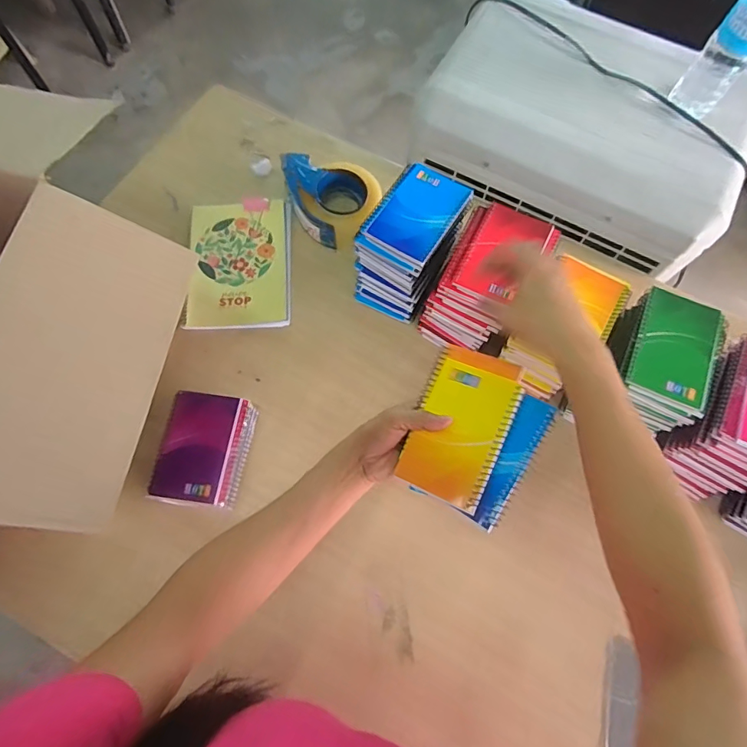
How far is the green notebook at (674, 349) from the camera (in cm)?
50.2
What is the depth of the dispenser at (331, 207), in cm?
70.2
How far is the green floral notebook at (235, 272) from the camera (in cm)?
68.2
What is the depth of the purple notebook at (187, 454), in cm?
54.0
